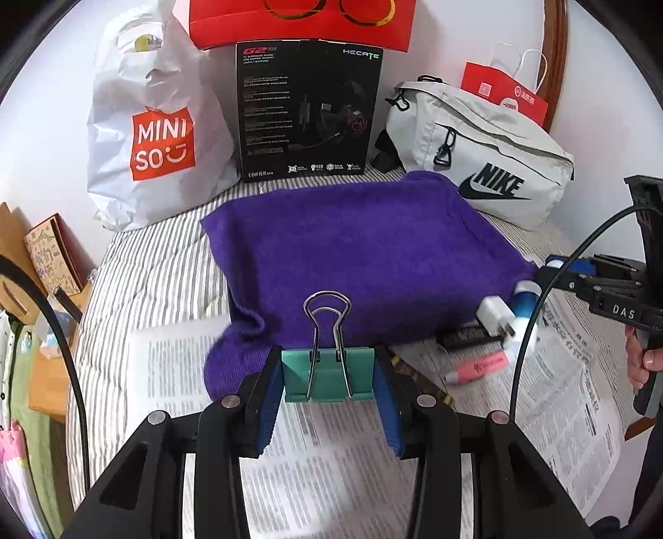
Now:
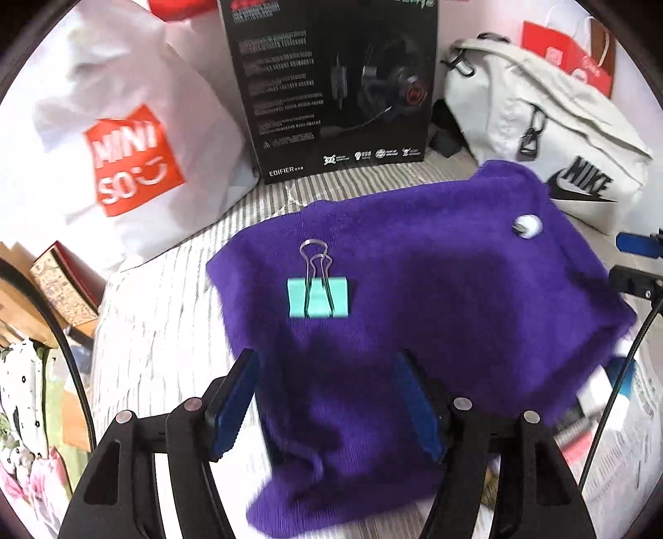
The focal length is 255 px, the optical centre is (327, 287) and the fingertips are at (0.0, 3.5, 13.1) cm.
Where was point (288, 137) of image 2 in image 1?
[265, 149]
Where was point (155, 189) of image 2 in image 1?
[175, 166]
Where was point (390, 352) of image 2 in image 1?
[321, 274]
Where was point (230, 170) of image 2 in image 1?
[223, 166]
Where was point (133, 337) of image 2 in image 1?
[132, 272]
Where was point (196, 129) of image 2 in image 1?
[209, 131]
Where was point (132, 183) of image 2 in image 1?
[161, 158]
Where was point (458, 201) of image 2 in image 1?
[379, 195]
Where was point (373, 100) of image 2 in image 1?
[326, 127]
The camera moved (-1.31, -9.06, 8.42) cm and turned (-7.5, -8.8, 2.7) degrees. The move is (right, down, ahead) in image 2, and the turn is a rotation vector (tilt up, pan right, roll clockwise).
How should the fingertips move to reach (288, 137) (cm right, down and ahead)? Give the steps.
Match in image 1: (265, 149)
Lens distortion: too large to triangulate
Depth ≈ 23.7 cm
Right of the camera ≈ -4.2 cm
Down from the camera ≈ -16.1 cm
Offset = (right, down, depth) - fingertips = (-4.2, -16.1, 23.7) - (0.0, 3.5, 13.1) = (-4.2, -19.6, 10.6) cm
If I closed now, would that point be between the fingertips? no
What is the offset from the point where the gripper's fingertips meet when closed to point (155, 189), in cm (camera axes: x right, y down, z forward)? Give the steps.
Match in image 1: (175, 166)
Lens distortion: too large to triangulate
Depth ≈ 16.4 cm
Right of the camera ≈ -14.2 cm
Down from the camera ≈ -8.1 cm
Offset = (right, down, depth) - fingertips = (-14.2, -8.1, 16.4) - (0.0, 3.5, 13.1) = (-14.2, -11.6, 3.3) cm
If I closed now, would that point be between the fingertips? no
